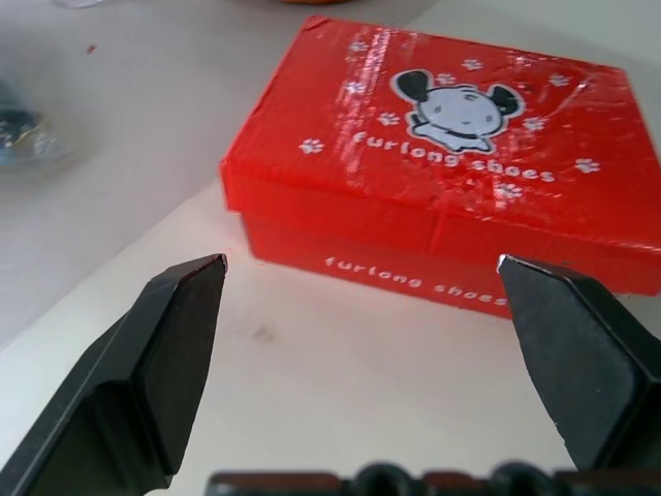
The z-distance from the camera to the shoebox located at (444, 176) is 0.173 metres.
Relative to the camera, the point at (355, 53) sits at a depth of 0.229 metres.
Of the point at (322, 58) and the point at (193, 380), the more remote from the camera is the point at (322, 58).
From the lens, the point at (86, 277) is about 0.216 metres away.
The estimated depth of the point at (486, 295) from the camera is 0.200 metres.
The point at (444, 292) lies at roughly 0.207 metres from the camera.
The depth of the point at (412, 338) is 0.203 metres.
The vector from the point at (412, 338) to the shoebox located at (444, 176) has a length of 0.081 metres.
